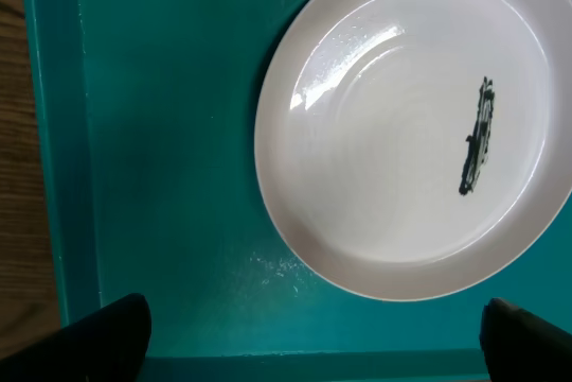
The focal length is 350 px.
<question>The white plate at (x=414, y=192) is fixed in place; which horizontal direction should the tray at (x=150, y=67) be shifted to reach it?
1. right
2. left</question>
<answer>1.</answer>
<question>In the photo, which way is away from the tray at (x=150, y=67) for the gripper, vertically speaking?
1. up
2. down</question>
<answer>2.</answer>
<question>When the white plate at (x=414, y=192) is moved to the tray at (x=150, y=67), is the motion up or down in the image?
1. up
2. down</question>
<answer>1.</answer>
